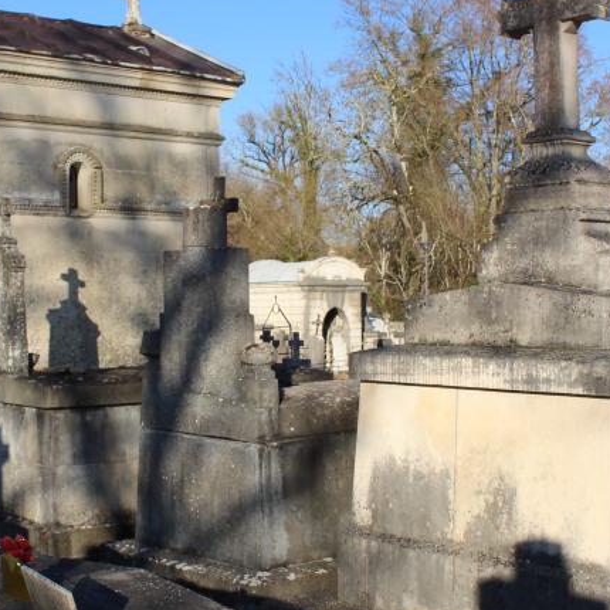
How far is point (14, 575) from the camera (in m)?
2.641
